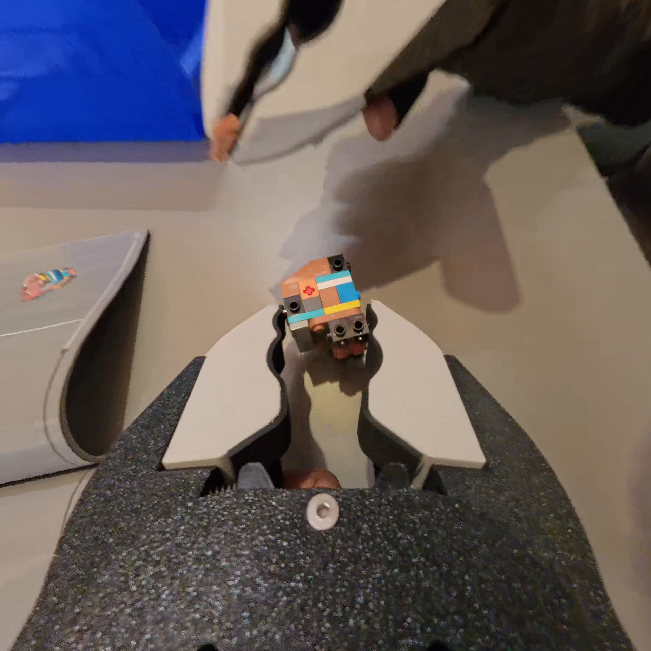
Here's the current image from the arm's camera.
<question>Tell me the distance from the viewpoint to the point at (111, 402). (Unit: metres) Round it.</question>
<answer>Roughly 0.16m.</answer>
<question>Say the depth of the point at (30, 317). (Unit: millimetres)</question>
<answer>Roughly 160mm.</answer>
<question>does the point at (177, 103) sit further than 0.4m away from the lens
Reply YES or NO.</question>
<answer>NO.</answer>
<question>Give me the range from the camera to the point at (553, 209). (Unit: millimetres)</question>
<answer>Roughly 198mm.</answer>
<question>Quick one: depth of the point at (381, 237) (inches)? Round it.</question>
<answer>Roughly 8in.</answer>
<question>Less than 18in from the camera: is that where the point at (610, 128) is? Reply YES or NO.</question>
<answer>YES.</answer>
